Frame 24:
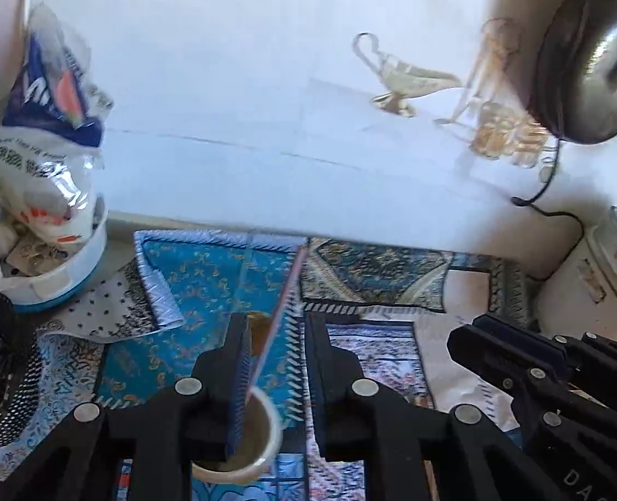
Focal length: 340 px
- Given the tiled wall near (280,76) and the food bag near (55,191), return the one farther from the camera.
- The tiled wall, by depth.
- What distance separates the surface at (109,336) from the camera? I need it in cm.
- 31.9 cm, roughly.
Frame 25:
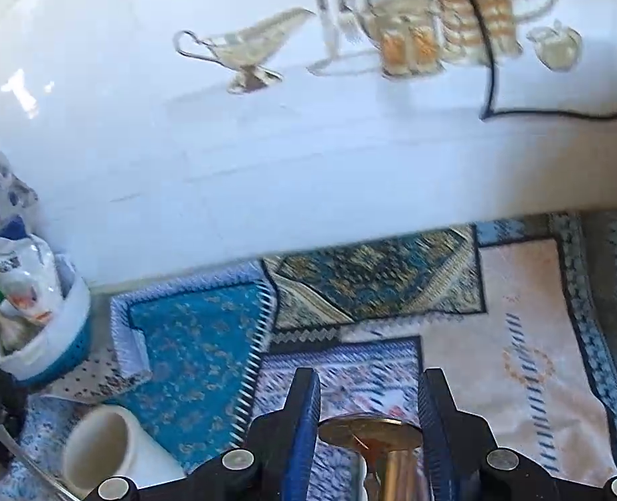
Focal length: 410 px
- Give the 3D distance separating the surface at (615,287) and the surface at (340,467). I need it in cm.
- That's roughly 32.3 cm.
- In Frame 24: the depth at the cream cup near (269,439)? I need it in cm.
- That's 22.9 cm.
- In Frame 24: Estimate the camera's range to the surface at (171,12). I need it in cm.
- The surface at (171,12) sits about 24.7 cm away.
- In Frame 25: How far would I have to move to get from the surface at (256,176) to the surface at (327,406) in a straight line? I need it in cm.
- Around 24.1 cm.
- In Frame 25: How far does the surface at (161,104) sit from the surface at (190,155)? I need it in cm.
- 6.4 cm or so.
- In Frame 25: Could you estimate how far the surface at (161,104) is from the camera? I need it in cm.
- I'd estimate 38.8 cm.
